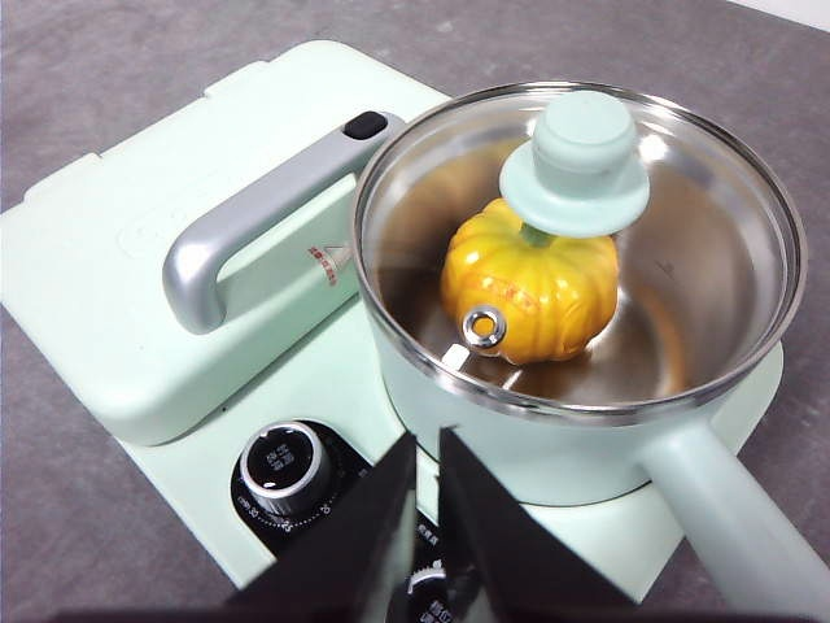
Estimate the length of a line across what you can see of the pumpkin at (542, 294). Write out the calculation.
True size ≈ 7.7 cm
Opposite edges: (445, 260), (610, 318)
Size in pixels = √((610 − 445)² + (318 − 260)²) = 175 px
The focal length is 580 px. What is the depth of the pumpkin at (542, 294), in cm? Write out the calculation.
Distance from the camera = focal length × true size / size in pixels = 580 × 7.7 / 175 = 25.5 cm
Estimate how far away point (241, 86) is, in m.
0.374
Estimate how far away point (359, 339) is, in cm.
29.2
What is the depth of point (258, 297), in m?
0.268
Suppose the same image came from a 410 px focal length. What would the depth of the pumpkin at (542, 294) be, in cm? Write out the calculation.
Distance from the camera = focal length × true size / size in pixels = 410 × 7.7 / 175 = 18.0 cm
